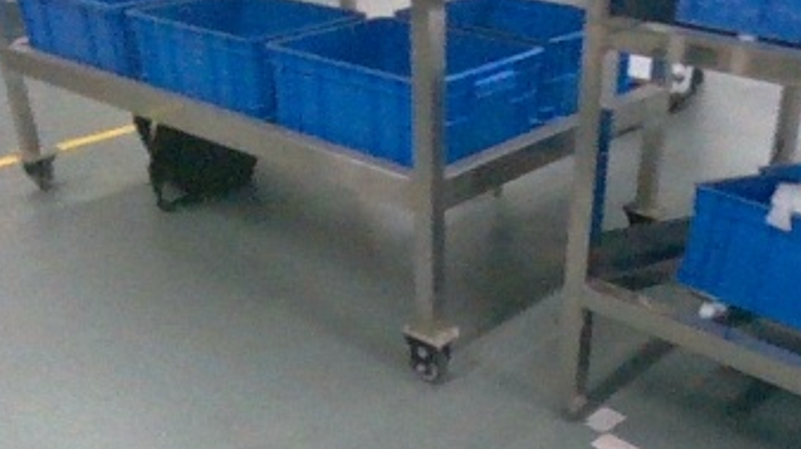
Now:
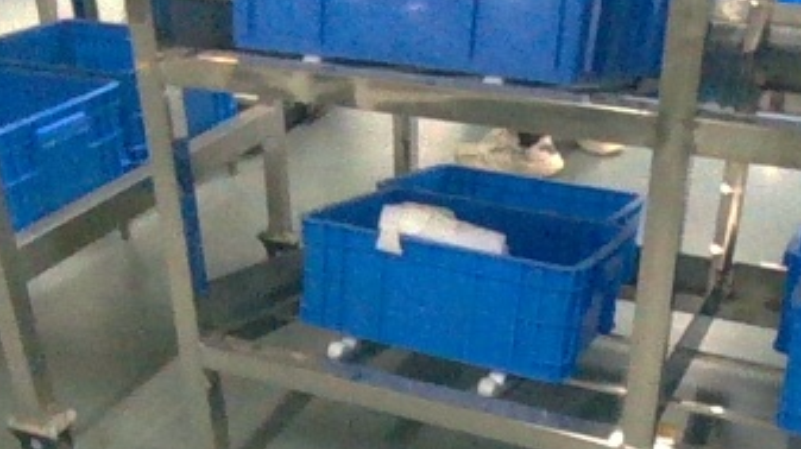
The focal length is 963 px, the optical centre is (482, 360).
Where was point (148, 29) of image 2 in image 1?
[604, 0]
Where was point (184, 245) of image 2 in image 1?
[591, 195]
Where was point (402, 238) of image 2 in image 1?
[793, 216]
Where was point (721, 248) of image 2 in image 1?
out of view
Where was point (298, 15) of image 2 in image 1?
out of view
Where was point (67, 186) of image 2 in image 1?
[489, 134]
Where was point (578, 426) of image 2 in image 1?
out of view
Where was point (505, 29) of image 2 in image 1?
out of view
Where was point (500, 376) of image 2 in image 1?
out of view
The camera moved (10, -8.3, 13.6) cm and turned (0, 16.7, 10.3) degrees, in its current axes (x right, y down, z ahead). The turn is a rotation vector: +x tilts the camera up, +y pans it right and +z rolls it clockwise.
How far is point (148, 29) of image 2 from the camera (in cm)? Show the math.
Match in image 1: (604, 0)
Lens distortion: small
Without the rotation = (604, 0) rotated by (0, -16.7, -10.3) degrees = (255, 4)
Disparity in x = 255 - 148 = 107 px
Pixels from centre = 255 - 482 = -227 px
Depth = (focal length × move right - pixels from centre × move ahead) / disparity = (963 × 10 - (-227) × 13.6) / 107 = (9630 - (-3087.2)) / 107 = 12717.2 / 107 = 118.9 cm
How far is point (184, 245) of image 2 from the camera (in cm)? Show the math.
Match in image 1: (591, 195)
Lens distortion: small
Without the rotation = (591, 195) rotated by (0, -16.7, -10.3) degrees = (277, 201)
Disparity in x = 277 - 184 = 93 px
Pixels from centre = 277 - 482 = -205 px
Depth = (focal length × move right - pixels from centre × move ahead) / disparity = (963 × 10 - (-205) × 13.6) / 93 = (9630 - (-2788)) / 93 = 12418 / 93 = 133.5 cm
